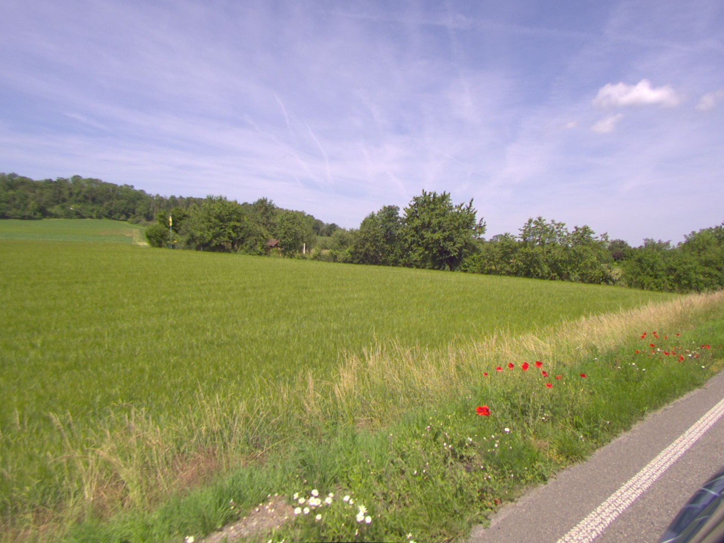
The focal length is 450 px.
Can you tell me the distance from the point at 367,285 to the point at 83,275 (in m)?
15.1

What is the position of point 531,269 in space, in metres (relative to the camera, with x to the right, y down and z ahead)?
(18.14, -0.21, 48.49)

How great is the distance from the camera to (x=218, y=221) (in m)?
59.5

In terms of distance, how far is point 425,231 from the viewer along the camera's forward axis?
166ft

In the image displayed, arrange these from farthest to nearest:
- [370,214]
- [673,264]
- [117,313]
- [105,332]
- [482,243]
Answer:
[370,214]
[482,243]
[673,264]
[117,313]
[105,332]

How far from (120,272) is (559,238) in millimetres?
41608

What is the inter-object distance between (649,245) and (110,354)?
49970mm

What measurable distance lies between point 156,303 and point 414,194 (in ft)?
133

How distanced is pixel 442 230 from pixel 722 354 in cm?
4275

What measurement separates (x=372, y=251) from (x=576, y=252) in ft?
70.7

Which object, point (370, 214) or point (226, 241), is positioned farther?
point (226, 241)

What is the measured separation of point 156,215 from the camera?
2956 inches

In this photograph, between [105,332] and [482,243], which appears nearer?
[105,332]

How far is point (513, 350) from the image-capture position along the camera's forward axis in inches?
480

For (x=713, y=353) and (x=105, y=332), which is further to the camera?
(x=105, y=332)

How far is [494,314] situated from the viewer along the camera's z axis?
17.0 meters

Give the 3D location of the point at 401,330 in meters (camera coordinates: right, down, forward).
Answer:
(1.14, 1.66, 13.16)

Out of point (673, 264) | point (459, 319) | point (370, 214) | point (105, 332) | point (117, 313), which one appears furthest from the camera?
point (370, 214)

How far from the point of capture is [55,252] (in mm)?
39370

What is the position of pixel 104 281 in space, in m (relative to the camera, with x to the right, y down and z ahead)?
(-12.38, 0.47, 21.33)

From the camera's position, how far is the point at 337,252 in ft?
182

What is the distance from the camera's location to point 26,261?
30.5 metres

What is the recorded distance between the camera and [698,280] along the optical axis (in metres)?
43.4
